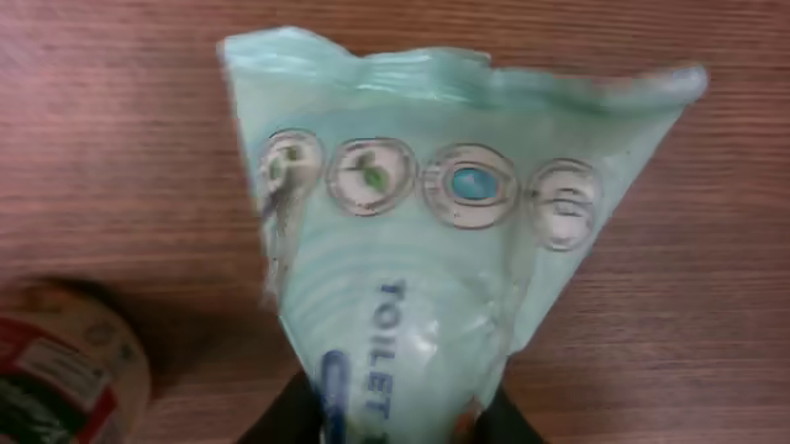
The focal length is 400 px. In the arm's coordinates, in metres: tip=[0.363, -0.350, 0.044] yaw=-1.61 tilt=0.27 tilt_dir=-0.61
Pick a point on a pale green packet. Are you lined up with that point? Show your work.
Pale green packet: at (451, 265)
Spot straight below the gripper: (371, 281)
Error right in the image ≈ 0.011 m
Error up in the image ≈ 0.026 m
Image right, in the arm's axes = (cos(yaw), sin(yaw)) = (cos(-1.61), sin(-1.61)) = (-0.039, -0.999)
Image up, in the arm's axes = (-sin(yaw), cos(yaw)) = (0.999, -0.039)
Move = error right × image right + error up × image up = 0.011 × (-0.039, -0.999) + 0.026 × (0.999, -0.039) = (0.026, -0.012) m
New position = tip + move = (0.363, -0.350) + (0.026, -0.012) = (0.389, -0.362) m
Length of the move = √(0.026² + (-0.012)²) = 0.029 m
Lined up (within 0.02 m)? 0.029 ≥ 0.02, so no
